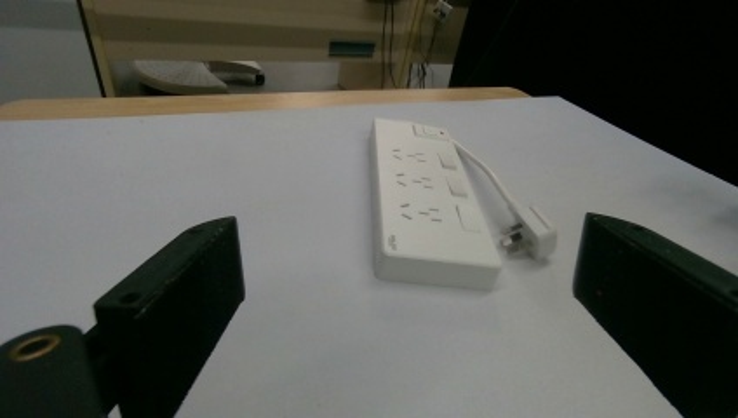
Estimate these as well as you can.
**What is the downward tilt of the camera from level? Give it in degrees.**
37°

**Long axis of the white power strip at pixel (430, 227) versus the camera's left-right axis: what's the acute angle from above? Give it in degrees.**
89°

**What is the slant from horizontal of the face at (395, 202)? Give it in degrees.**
0°

